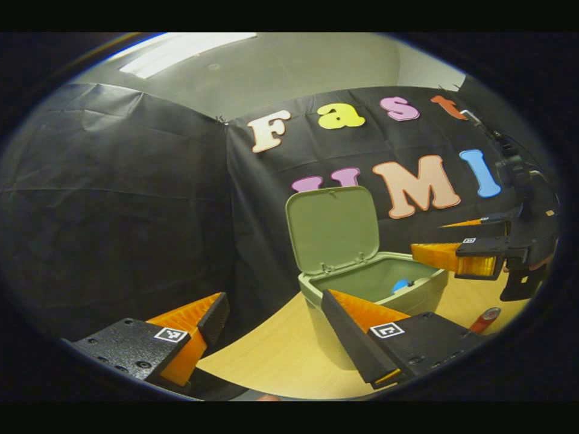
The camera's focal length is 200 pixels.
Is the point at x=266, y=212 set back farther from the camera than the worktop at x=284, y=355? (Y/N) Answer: Y
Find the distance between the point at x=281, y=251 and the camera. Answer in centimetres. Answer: 93.6
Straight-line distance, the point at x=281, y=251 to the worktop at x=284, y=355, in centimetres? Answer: 64.7
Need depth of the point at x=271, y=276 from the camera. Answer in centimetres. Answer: 90.9
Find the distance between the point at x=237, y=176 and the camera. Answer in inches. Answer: 39.2
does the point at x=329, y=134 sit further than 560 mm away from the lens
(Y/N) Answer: Y
